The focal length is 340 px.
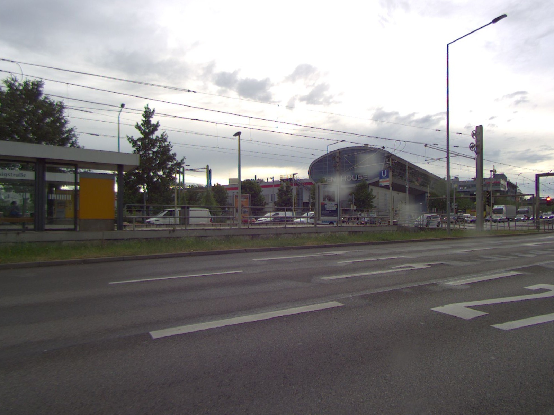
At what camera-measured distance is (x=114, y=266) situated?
8289 millimetres

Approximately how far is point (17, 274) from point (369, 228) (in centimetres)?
1607

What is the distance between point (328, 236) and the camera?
598 inches

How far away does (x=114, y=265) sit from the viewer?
8665 millimetres

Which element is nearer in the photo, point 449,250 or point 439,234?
point 449,250

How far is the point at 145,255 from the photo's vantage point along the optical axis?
33.2 ft

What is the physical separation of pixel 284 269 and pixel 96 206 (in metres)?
7.57

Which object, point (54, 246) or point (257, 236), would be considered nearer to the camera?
point (54, 246)

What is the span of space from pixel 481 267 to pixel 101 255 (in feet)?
33.6

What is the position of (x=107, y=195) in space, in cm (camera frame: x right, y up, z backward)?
(-601, 39, -1208)

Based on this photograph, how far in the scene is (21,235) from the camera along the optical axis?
10.5 metres

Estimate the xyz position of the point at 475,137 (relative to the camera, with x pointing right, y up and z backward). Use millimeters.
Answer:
(13952, 4769, -24124)

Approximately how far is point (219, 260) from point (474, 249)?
9.56 m

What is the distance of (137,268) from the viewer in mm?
8202

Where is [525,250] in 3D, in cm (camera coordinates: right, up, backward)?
(892, -150, -1231)

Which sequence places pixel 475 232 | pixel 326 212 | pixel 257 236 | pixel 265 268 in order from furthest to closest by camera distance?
1. pixel 475 232
2. pixel 326 212
3. pixel 257 236
4. pixel 265 268

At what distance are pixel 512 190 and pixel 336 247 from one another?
230ft

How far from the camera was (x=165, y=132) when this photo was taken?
1446 inches

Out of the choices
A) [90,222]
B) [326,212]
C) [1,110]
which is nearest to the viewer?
[90,222]

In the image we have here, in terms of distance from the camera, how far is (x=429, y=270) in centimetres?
828

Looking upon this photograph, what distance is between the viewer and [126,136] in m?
34.8

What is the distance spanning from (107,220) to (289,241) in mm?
6701

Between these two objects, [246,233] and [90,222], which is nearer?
[90,222]
